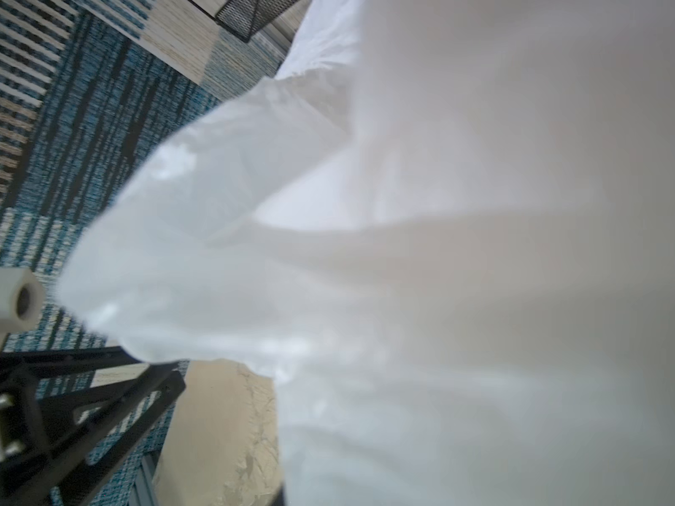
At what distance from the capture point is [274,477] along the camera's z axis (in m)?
0.28

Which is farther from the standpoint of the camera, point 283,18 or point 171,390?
point 283,18

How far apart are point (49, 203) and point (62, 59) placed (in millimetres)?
170

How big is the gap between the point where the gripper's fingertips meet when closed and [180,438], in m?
0.46

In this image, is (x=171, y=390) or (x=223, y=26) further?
(x=223, y=26)

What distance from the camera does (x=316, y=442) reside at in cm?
7.6

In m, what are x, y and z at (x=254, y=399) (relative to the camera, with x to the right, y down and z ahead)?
(-0.094, 0.157, 0.334)

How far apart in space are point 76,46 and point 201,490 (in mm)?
548

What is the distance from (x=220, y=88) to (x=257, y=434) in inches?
19.69

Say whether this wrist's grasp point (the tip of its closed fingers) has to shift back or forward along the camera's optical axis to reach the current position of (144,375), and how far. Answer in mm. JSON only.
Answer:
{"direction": "forward", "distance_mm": 66}

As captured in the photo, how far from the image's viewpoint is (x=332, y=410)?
0.08 metres

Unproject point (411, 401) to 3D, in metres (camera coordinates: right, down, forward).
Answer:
(0.020, 0.037, 0.075)

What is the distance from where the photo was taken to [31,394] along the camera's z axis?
0.14 m

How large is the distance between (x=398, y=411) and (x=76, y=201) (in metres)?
0.51

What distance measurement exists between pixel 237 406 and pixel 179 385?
0.16 m

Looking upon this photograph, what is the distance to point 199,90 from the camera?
48.2 cm

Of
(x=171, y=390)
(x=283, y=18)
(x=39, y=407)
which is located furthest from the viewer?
(x=283, y=18)

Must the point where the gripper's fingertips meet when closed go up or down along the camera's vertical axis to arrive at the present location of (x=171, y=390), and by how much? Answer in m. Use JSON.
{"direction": "down", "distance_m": 0.042}

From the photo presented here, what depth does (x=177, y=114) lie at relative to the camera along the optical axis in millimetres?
467

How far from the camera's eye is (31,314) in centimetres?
20.0

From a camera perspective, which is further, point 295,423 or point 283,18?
point 283,18

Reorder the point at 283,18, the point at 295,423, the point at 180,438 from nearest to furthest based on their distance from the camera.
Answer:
the point at 295,423, the point at 180,438, the point at 283,18

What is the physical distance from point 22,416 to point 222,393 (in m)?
0.27

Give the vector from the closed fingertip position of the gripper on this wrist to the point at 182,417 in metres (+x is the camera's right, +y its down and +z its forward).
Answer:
(-0.239, 0.181, 0.350)

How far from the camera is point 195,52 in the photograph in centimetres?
47.1

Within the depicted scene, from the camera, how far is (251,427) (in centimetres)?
32.4

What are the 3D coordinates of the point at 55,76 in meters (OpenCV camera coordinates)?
(-0.352, -0.207, 0.378)
